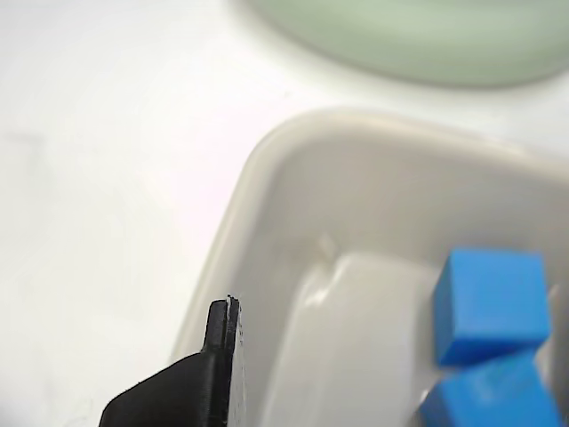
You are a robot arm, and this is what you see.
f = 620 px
What's the z-distance of the surface at (110, 178) from the camera in metres? Leave out the unit.
0.324
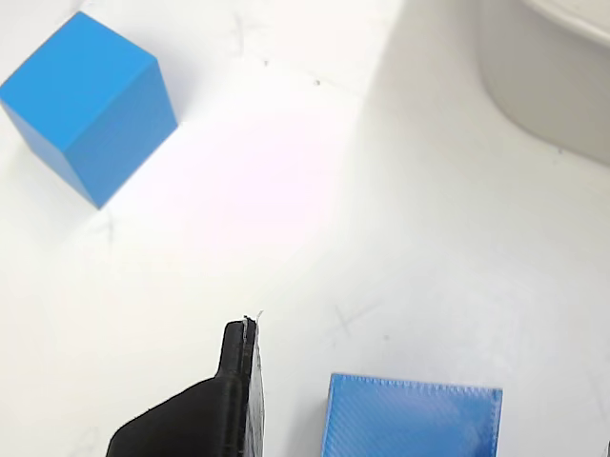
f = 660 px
What's the z-distance of the surface at (565, 353) from the camera in metres? Leave out the unit.
0.231
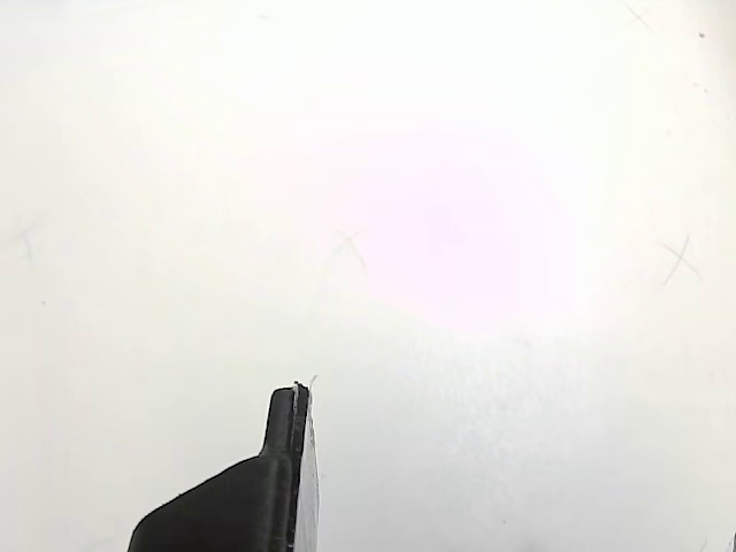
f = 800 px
What's the z-distance of the surface at (641, 293) from the camera in metres? Leave out the unit.
0.237
